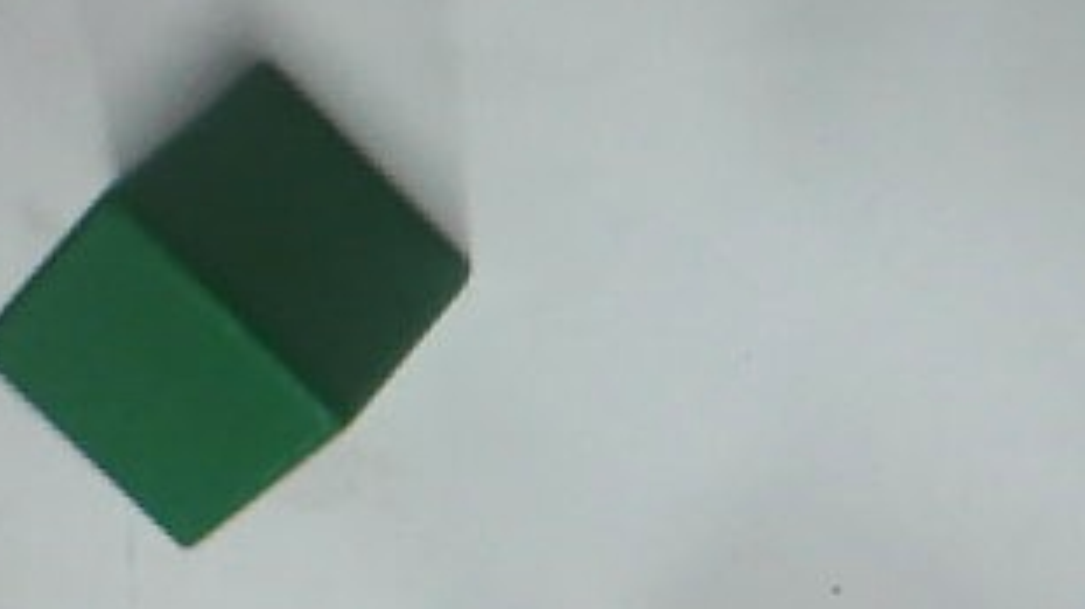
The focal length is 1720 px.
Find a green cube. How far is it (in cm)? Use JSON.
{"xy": [239, 292], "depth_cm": 24.3}
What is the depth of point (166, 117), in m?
0.292
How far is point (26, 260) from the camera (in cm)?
32.8
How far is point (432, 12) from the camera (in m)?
0.258
